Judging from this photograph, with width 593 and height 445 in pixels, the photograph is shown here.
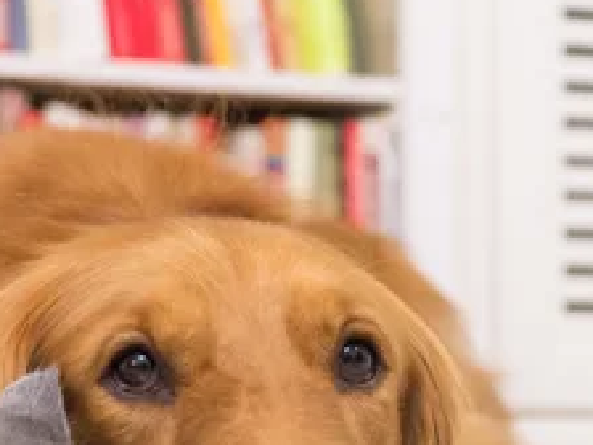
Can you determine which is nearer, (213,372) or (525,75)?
(213,372)

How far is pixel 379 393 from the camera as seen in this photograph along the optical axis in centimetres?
167

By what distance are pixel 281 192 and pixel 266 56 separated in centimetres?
93

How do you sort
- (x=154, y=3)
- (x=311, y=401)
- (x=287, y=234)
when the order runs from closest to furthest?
(x=311, y=401) → (x=287, y=234) → (x=154, y=3)

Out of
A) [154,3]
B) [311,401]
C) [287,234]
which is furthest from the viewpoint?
[154,3]

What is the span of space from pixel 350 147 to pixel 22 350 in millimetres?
1510

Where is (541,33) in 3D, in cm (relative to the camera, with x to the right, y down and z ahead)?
(45, -35, 329)

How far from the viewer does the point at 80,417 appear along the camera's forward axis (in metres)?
1.60

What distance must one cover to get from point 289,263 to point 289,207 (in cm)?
47

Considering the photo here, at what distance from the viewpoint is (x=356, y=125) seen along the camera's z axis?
10.3 ft

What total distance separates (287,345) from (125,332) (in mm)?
146

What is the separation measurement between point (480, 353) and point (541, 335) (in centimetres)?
15

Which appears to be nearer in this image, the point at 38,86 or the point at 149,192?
the point at 149,192

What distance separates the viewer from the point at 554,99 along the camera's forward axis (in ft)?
10.8

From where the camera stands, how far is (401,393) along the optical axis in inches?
68.3

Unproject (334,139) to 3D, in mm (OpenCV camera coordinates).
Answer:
(67, -147, 3131)

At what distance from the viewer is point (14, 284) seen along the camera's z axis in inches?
68.6

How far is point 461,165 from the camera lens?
3.21m

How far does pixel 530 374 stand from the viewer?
3.24 m

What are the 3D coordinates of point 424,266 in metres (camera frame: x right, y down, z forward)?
(0.22, 0.08, 3.12)

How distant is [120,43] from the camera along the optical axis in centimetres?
295

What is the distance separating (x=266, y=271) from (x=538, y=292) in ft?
5.51
